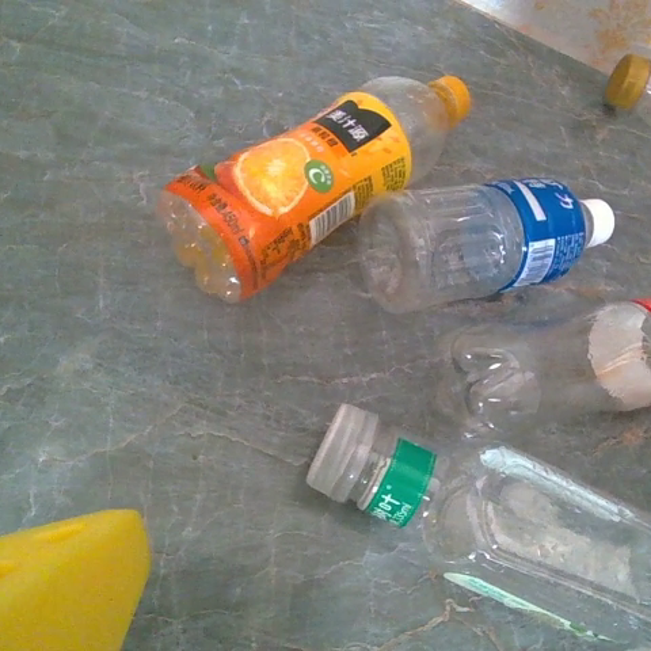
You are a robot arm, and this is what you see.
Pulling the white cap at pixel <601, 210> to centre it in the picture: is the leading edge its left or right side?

left

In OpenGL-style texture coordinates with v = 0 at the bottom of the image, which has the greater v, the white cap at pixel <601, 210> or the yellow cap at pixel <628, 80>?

the yellow cap

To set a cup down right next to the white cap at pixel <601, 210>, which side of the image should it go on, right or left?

right

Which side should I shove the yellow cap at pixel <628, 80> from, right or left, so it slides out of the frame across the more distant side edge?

right

